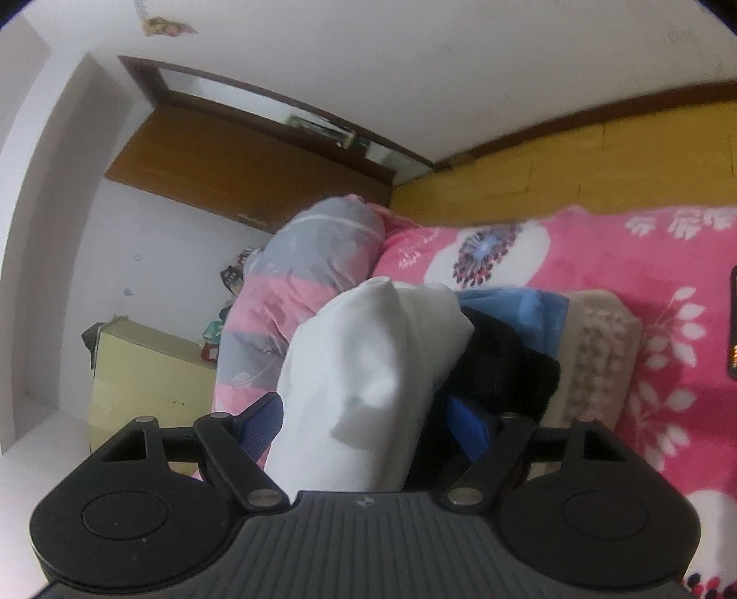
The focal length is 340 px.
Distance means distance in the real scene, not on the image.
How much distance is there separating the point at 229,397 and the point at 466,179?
142.4cm

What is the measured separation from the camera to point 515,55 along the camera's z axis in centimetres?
69.6

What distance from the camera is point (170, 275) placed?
7.175 ft

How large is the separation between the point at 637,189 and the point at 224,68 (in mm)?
1753

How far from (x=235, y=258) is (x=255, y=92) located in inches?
46.23

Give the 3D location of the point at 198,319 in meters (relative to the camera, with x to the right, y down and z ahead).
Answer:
(-1.225, 0.026, 2.305)

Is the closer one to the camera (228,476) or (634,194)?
(228,476)

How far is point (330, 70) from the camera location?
44.09 inches

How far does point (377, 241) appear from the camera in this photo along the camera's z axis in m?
0.776

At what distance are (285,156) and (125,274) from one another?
1456mm

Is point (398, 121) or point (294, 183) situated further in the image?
point (294, 183)

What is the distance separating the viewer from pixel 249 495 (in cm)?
5.8

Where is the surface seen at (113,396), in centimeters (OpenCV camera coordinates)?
(-169.5, 53.9, 180.3)

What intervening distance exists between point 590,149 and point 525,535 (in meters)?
1.241

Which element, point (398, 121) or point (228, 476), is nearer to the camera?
point (228, 476)

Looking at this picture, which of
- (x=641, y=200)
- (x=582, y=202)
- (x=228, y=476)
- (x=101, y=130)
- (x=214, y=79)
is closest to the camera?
(x=228, y=476)

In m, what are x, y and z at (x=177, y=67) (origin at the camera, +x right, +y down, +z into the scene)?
(-1.001, -1.307, 1.254)

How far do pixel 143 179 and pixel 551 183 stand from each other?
2184mm

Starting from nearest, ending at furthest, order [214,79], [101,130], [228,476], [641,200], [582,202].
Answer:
[228,476] → [641,200] → [582,202] → [214,79] → [101,130]

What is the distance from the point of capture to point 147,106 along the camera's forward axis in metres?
1.840

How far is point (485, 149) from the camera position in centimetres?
135.9

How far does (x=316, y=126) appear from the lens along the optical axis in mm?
2318

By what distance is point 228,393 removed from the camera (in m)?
0.718
